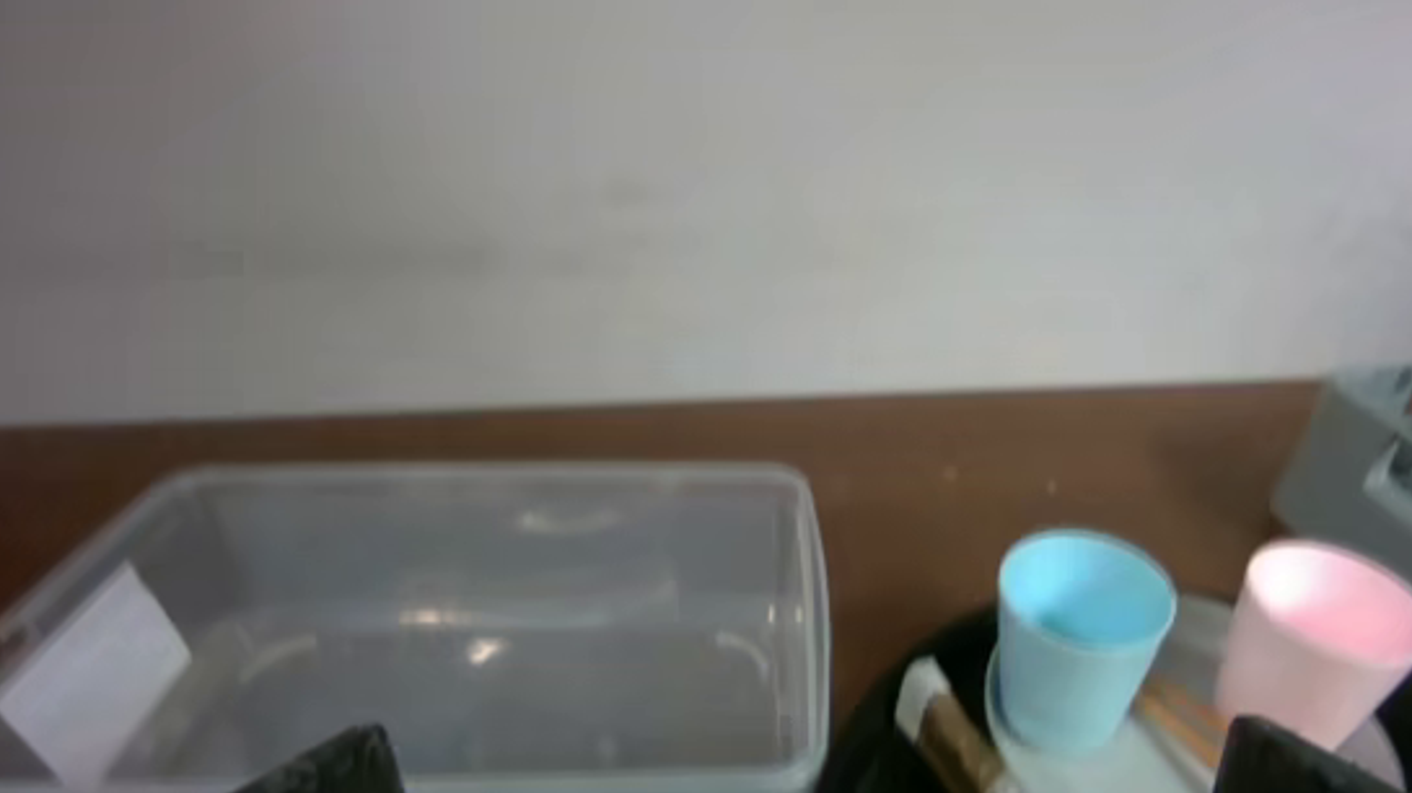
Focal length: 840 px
1. Is the light blue cup at (1086,594) small enough across to fit a 9 cm opening?
yes
2. Along its longest axis, how long is the light blue cup at (1086,594)?
10.7 cm
3. Report the point-to-point distance between the pink cup at (1312,599) and the light blue cup at (1086,594).
10.8 cm
4. From where this photo was taken, how far away is the pink cup at (1312,599)?
40.4 cm
